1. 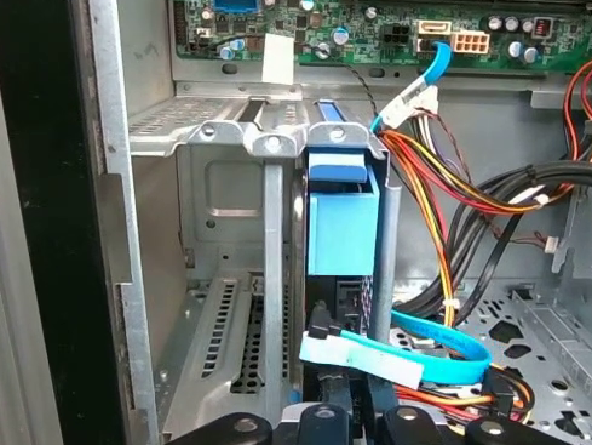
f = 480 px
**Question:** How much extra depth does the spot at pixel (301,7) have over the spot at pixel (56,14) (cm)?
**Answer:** The depth gap between the spot at pixel (56,14) and the farther spot at pixel (301,7) is 14.1 cm.

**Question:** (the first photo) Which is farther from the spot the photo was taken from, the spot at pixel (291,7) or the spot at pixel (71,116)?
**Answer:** Between the spot at pixel (291,7) and the spot at pixel (71,116), the object deeper in the scene is the spot at pixel (291,7).

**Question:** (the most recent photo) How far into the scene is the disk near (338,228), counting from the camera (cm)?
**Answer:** The distance from the camera to the disk near (338,228) is 14.6 cm.

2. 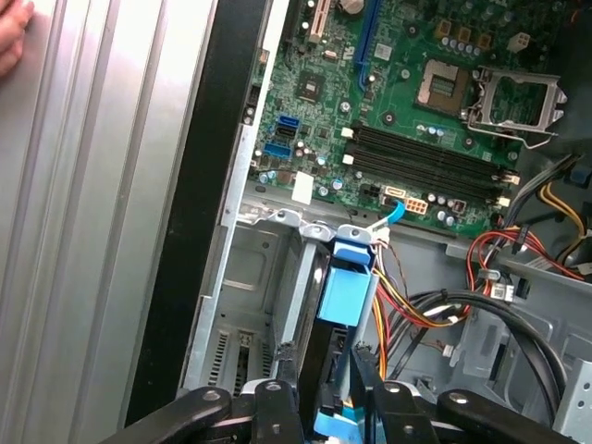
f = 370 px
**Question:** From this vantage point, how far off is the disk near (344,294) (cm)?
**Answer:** The camera sees the disk near (344,294) at a depth of 18.0 cm.

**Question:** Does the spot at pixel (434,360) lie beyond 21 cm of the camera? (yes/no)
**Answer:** Yes

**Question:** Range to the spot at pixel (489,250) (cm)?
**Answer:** The range from the camera to the spot at pixel (489,250) is 32.6 cm.

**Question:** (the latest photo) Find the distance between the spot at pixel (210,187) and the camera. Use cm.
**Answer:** Relative to the camera, the spot at pixel (210,187) sits at a depth of 15.1 cm.

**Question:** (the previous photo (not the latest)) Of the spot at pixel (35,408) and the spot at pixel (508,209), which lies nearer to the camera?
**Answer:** Looking at the spot at pixel (35,408) and the spot at pixel (508,209), the camera sits closer to the spot at pixel (508,209).

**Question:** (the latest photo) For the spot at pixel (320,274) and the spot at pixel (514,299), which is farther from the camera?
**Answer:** Measured from the camera, the farther of the spot at pixel (320,274) and the spot at pixel (514,299) is the spot at pixel (514,299).

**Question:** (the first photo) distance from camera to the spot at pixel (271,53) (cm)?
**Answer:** Measured from the camera, the spot at pixel (271,53) is 21.3 cm away.

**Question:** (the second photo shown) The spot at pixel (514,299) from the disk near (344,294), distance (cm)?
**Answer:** The actual distance between the spot at pixel (514,299) and the disk near (344,294) is close to 19.2 cm.

